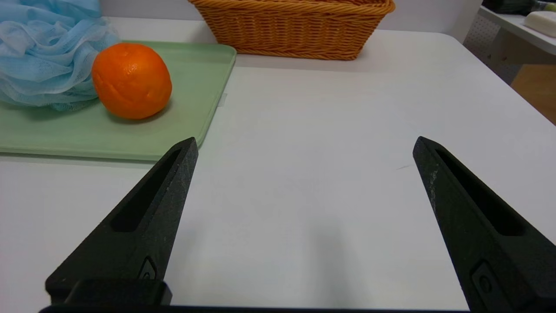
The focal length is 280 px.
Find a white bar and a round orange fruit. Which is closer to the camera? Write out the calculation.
White bar: at (541, 22), depth ≈ 58.1 cm
Round orange fruit: at (131, 80), depth ≈ 26.6 cm
Comparison: 26.6 < 58.1
Answer: round orange fruit
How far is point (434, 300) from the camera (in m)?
0.182
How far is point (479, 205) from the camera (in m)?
0.086
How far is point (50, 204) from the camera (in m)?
0.228
